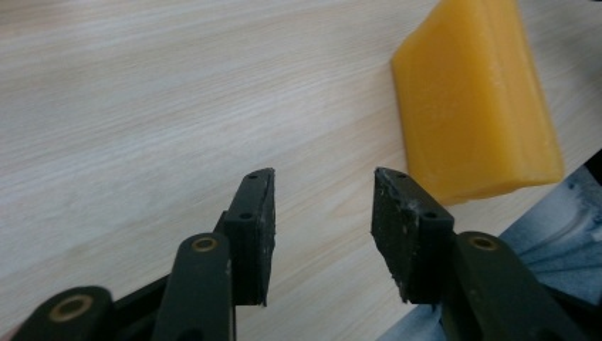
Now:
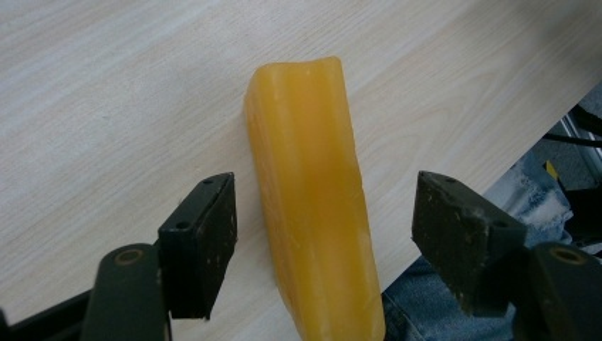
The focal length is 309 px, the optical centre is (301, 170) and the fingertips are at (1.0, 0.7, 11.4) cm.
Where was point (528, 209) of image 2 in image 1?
[595, 227]
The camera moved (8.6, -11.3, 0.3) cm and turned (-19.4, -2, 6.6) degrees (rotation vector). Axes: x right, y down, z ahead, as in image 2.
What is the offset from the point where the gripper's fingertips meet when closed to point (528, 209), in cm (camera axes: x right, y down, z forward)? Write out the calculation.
Same point in image 1: (595, 227)
Lens distortion: small
Without the rotation = (595, 227) rotated by (19.4, 2, -6.6) degrees = (619, 85)
Parallax in y = 85 − 209 = -124 px
Pixels from centre = 85 − 170 = -85 px
Depth = (focal length × move down − pixels from centre × move ahead) / parallax = (309 × (-11.3) − (-85) × 0.3) / (-124) = (-3491.7 − (-25.5)) / (-124) = -3466.2 / (-124) = 28.0 cm
Right of the camera ≈ 20.9 cm
Down from the camera ≈ 3.5 cm
From the fingertips = (right, down, depth) − fingertips = (20.9, 3.5, 28.0) − (1.0, 0.7, 11.4) = (19.9, 2.8, 16.6) cm
Between the fingers? no
